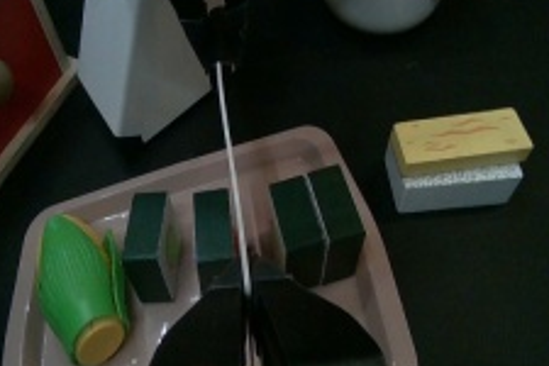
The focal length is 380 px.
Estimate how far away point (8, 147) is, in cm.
30.5
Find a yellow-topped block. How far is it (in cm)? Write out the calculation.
Position in the image: (484, 137)
Edge pixels: (394, 150), (525, 133)
Size in the image = √((525 - 394)² + (150 - 133)²) = 132 px
Real size ≈ 7.6 cm
Distance from the camera = focal length × real size / size in the image = 380 × 7.6 / 132 = 21.9 cm
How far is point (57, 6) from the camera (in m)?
0.41
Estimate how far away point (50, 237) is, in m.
0.21
